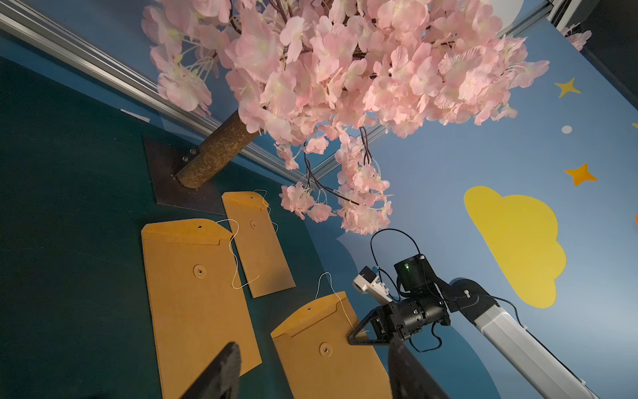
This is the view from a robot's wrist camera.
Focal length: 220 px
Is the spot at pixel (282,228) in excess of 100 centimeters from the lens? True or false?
false
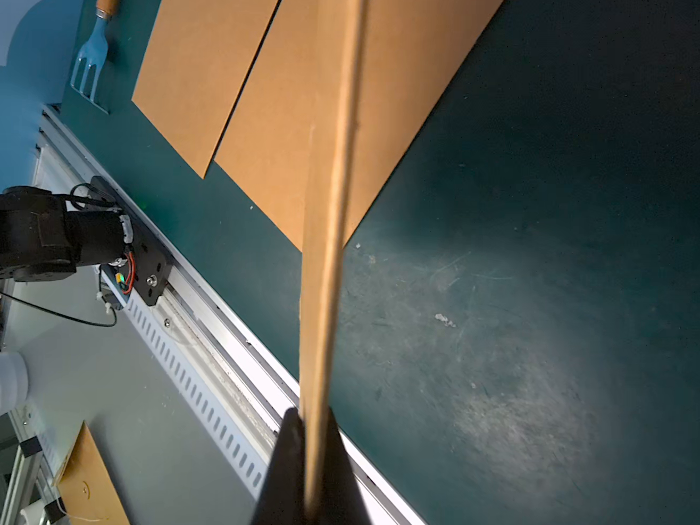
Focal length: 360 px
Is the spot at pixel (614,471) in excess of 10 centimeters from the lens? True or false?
true
